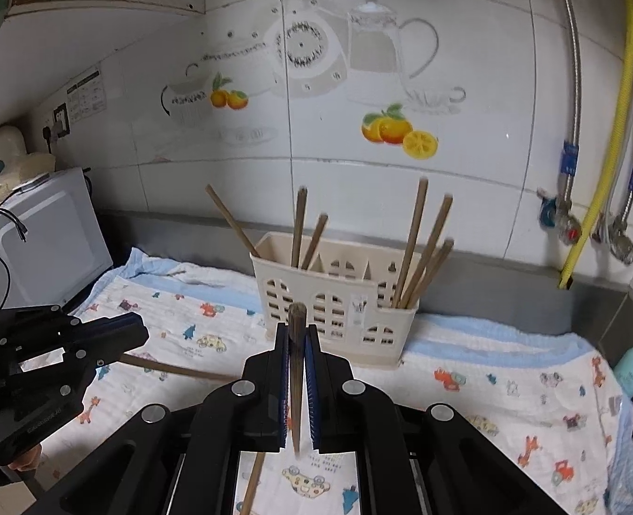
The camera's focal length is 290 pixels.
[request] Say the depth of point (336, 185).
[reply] 40 cm
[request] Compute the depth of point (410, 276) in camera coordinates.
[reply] 33 cm
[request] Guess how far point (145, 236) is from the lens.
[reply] 54 cm
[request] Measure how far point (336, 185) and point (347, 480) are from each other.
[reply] 37 cm
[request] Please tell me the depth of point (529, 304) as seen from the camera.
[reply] 37 cm
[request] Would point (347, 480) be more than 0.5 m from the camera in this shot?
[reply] no
